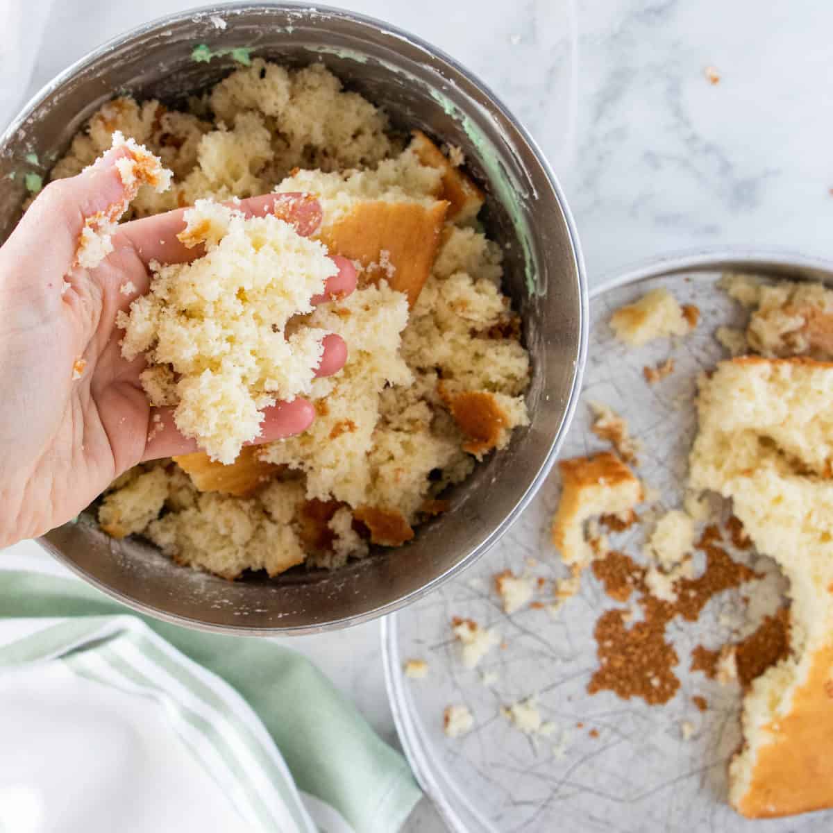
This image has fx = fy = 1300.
the cake crumb near (230, 325) distance from viewpoint	38.3 cm
distance from the spot at pixel (416, 697) to the cake crumb near (230, 325)	17.2 cm
the spot at pixel (407, 253) vs the spot at pixel (760, 107) nearer	the spot at pixel (407, 253)
viewer distance to the spot at pixel (416, 697)	48.1 cm
the spot at pixel (76, 229) observed depth	36.8 cm
